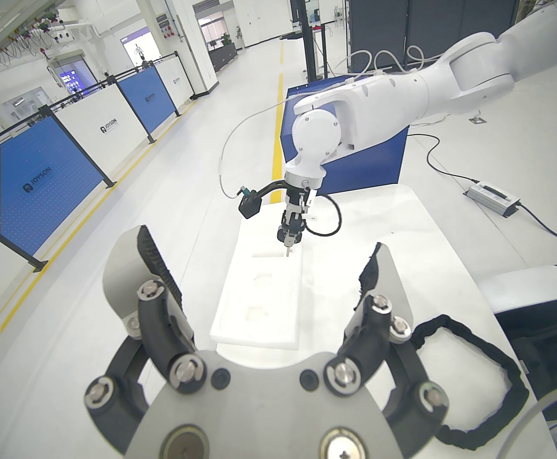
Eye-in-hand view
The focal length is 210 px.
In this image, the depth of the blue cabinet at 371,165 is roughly 73.7 centimeters.
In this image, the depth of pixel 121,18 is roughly 450.2 centimeters.
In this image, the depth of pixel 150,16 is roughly 417.3 centimeters.
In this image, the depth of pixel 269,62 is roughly 558.6 centimeters.
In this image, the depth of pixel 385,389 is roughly 35.8 centimeters.
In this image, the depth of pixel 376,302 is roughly 8.4 centimeters.
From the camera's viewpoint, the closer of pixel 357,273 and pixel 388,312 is pixel 388,312.
